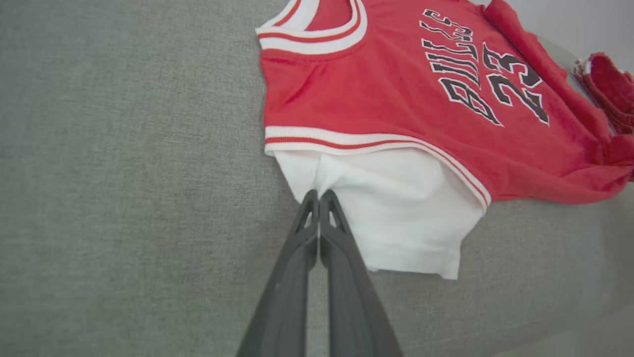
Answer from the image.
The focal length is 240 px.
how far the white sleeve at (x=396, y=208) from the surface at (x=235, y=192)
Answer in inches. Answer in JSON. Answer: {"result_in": 3.5}
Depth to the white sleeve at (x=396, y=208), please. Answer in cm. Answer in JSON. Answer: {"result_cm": 13.7}
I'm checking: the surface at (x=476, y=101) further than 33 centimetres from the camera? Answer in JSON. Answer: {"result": false}
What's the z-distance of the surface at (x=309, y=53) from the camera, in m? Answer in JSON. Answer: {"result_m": 0.158}
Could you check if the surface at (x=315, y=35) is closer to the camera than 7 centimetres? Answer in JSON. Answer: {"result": false}
